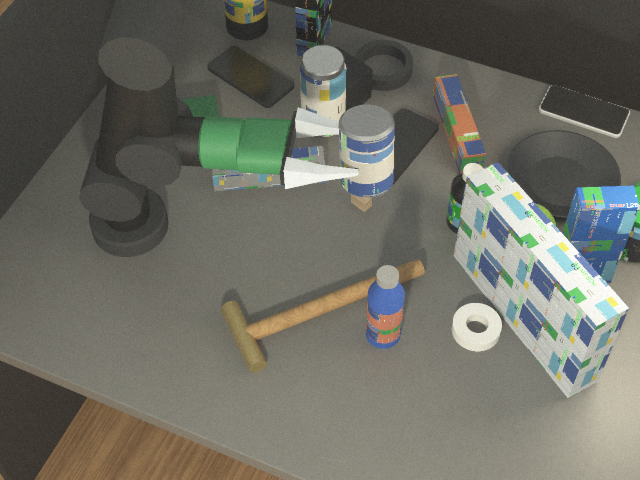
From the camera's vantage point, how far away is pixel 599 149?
5.583ft

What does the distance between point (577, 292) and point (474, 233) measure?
0.212 metres

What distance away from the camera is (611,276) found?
156.1 cm

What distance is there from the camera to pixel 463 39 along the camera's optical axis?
7.391 feet

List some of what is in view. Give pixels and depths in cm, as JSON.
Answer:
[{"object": "hammer", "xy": [298, 314], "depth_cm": 151.9}]

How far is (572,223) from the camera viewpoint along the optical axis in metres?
1.475

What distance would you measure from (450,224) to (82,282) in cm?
56.6

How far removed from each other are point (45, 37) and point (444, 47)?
3.216 ft

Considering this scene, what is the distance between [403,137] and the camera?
5.702 feet

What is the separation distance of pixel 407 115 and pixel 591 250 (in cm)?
42.0

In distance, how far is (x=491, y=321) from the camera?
1.515 meters

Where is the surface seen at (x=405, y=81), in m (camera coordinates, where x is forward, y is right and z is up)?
(1.815, 0.147, 0.272)

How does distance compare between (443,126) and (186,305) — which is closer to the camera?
(186,305)

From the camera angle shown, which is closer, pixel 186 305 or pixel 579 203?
pixel 579 203

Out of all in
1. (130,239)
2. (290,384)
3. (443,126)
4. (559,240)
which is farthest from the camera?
(443,126)

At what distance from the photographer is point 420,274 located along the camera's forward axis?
5.154ft

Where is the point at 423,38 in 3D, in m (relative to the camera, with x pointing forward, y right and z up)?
(2.299, 0.225, 0.438)

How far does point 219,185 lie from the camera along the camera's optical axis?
167.3 cm
